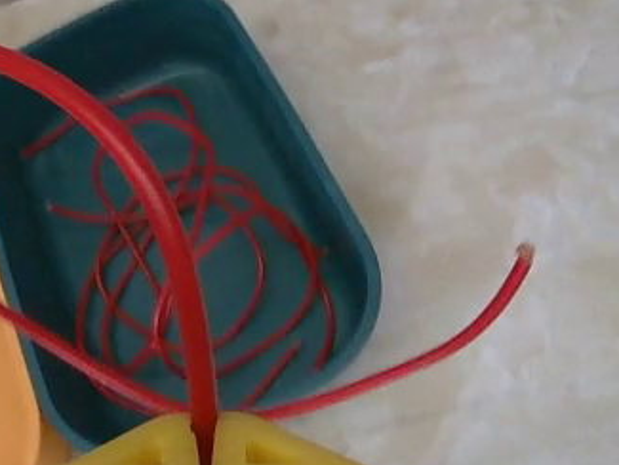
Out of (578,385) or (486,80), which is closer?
(578,385)

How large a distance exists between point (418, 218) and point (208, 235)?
114 mm

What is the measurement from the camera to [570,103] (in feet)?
1.415

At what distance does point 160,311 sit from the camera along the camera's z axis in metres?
0.398

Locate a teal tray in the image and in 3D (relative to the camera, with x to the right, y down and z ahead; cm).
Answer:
[347,233], at (1.6, 0.0, 34.7)

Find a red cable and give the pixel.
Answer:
(157,195)

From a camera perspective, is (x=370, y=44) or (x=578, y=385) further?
(x=370, y=44)

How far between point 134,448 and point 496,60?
0.405 metres

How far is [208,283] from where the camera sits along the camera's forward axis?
40.6 cm

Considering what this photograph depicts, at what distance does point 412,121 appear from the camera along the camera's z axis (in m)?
0.437

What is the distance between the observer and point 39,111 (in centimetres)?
43.6

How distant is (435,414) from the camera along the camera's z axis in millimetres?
375

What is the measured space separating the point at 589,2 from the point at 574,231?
14.6 cm

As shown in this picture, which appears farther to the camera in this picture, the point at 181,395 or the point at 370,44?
the point at 370,44

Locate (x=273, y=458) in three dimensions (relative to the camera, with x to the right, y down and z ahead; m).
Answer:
(-0.004, 0.024, 0.083)

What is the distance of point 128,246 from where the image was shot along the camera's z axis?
41.3cm

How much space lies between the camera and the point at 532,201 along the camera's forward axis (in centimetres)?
41.1

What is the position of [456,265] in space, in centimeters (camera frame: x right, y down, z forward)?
(7.3, 1.6, 40.2)
